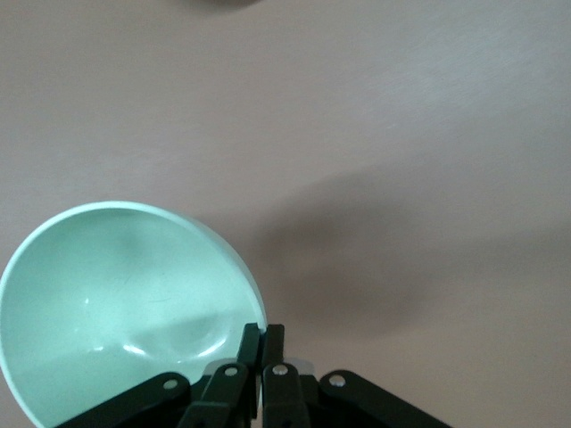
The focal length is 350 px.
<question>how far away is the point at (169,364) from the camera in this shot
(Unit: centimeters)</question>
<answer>The z-distance from the camera to the point at (169,364) is 20.0 cm.</answer>
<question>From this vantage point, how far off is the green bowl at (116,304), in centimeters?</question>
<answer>The range from the camera to the green bowl at (116,304) is 19.5 cm.</answer>
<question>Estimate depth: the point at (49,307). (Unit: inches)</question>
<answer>The point at (49,307) is at a depth of 7.1 in.</answer>
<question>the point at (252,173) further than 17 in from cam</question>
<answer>No.</answer>
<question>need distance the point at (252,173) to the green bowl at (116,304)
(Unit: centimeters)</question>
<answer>The distance of the point at (252,173) from the green bowl at (116,304) is about 14.2 cm.</answer>
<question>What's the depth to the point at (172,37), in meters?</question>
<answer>The point at (172,37) appears at a camera distance of 0.279 m.</answer>
